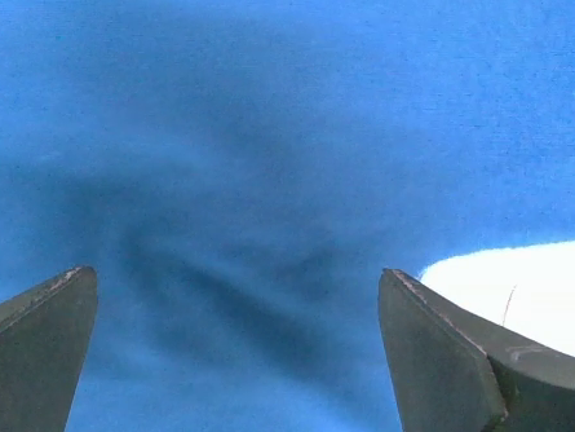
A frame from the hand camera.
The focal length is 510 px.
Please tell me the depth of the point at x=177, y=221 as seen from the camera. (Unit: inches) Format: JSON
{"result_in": 6.9}
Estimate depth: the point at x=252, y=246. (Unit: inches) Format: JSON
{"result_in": 7.2}
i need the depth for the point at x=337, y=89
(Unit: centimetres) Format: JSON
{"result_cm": 16.6}
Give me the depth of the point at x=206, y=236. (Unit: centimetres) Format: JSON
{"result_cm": 17.9}
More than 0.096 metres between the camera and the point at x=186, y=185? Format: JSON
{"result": true}
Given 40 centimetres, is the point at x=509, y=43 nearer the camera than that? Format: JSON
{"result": true}
